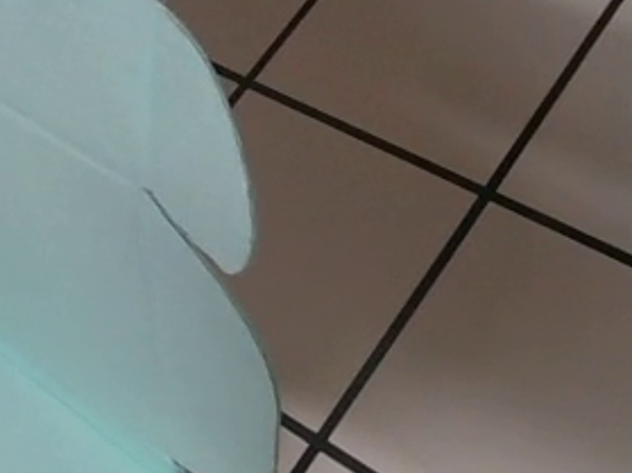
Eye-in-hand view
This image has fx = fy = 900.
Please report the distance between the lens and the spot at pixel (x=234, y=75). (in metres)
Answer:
0.343 m
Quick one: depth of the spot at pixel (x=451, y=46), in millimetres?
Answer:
336 mm
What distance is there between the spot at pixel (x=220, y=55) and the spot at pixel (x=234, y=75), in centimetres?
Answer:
1.2 cm
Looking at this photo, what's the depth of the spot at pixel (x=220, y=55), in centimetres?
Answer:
34.9 cm
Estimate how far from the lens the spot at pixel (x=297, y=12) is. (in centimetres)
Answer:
35.4 cm
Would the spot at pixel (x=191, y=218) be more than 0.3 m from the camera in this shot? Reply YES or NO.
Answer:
NO
